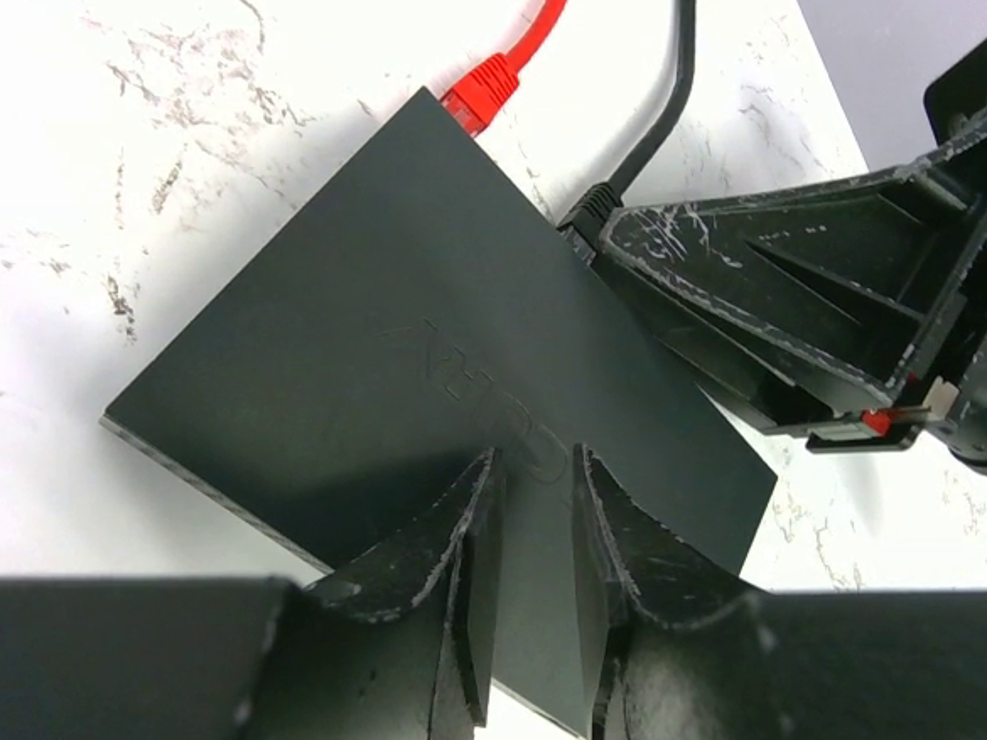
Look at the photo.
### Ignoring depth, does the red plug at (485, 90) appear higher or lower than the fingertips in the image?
higher

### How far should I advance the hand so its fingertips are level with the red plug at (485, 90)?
about 90 millimeters

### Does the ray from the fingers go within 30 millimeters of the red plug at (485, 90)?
no

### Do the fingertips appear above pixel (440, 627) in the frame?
yes

